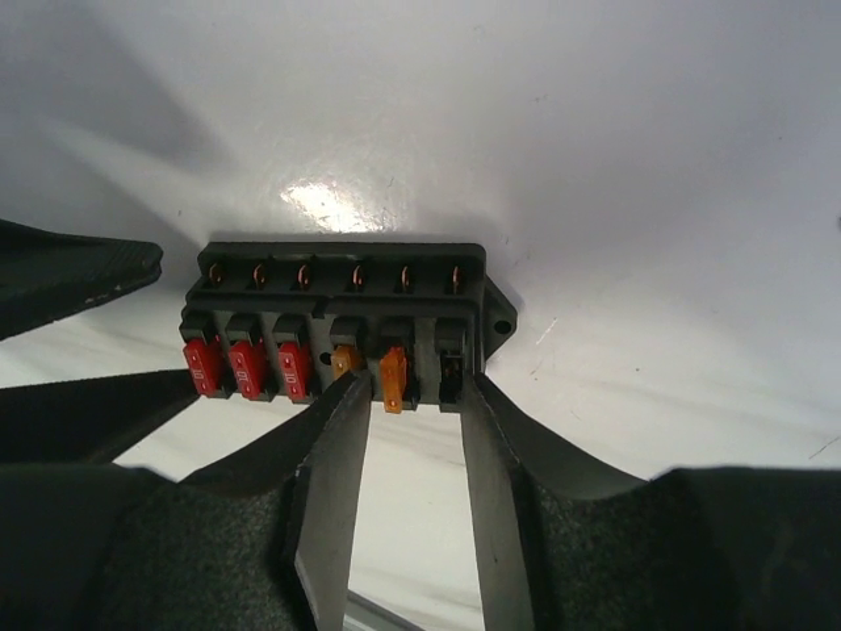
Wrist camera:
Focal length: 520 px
Please find the distance between the small orange fuse near (392, 364) and the gripper's fingertips.

~1.0cm.

